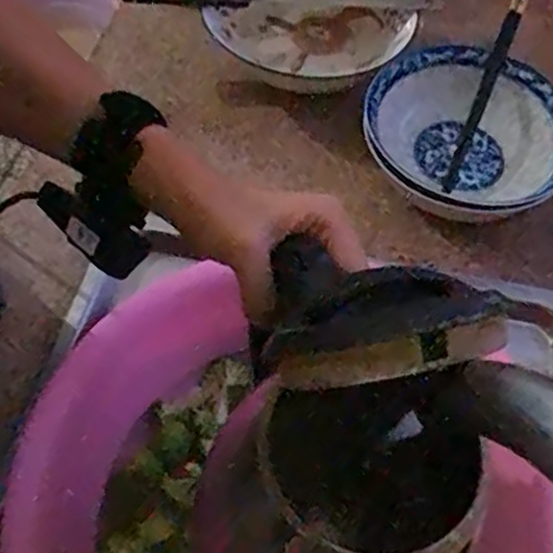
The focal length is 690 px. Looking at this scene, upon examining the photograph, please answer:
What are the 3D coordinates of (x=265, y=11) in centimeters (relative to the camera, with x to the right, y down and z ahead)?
(-1.0, -26.0, 66.9)

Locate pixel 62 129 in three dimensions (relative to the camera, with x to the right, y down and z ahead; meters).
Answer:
(-0.122, -0.084, 0.395)

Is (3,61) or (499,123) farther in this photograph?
(499,123)

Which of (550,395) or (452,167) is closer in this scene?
(550,395)

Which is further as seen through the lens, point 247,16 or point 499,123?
point 247,16

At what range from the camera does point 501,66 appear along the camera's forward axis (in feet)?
1.996

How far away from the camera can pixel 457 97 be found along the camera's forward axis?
2.008 feet

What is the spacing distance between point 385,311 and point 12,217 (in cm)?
43.7

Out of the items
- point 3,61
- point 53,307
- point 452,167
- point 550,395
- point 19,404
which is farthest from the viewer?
point 452,167

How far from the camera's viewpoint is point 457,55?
60.6cm

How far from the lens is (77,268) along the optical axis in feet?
1.785

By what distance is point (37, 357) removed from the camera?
1.682ft

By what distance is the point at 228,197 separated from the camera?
1.153 feet

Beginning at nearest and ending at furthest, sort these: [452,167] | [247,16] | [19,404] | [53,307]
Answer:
[19,404] → [53,307] → [452,167] → [247,16]

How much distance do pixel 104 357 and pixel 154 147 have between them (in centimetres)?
20.1

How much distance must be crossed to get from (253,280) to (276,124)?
33.9cm

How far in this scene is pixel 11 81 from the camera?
38.5 cm

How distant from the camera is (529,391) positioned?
0.596 feet

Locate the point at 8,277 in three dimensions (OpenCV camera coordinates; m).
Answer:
(-0.213, 0.001, 0.553)

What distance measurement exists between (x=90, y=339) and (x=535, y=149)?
400 millimetres

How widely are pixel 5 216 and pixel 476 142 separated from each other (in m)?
0.410

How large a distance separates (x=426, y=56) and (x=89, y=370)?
1.281 ft

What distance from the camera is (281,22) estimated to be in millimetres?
671
